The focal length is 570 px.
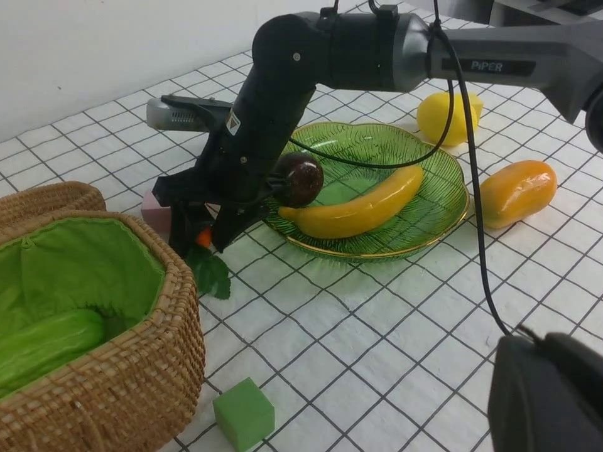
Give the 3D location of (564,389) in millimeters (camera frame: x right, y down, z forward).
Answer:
(43, 27, 93)

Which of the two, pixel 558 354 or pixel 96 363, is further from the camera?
pixel 96 363

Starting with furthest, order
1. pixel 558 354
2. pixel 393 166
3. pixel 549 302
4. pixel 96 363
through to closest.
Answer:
pixel 393 166 > pixel 549 302 > pixel 96 363 > pixel 558 354

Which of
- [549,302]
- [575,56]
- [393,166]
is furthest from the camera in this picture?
[393,166]

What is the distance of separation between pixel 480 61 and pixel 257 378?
321 millimetres

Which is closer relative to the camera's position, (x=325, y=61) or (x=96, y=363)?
(x=96, y=363)

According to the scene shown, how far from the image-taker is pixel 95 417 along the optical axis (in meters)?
0.366

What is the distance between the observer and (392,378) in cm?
49.5

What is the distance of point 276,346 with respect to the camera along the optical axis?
522 mm

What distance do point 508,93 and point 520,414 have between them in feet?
2.940

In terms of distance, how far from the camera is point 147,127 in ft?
2.675

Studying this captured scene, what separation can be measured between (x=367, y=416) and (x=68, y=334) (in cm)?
25.0

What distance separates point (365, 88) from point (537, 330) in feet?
0.929

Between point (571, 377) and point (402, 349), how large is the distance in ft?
1.424

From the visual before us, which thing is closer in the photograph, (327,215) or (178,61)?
(327,215)

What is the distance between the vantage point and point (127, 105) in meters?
0.866

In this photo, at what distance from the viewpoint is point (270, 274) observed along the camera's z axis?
59.1 cm

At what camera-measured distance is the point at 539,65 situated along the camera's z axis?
0.429 meters

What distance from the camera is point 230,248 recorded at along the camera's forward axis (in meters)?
0.620

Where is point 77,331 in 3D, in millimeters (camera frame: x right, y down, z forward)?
(-180, 85, 461)

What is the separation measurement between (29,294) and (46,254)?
0.122 ft

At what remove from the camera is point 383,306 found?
0.559 meters

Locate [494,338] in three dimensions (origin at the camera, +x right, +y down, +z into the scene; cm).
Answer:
(18.1, 10.6, 52.9)
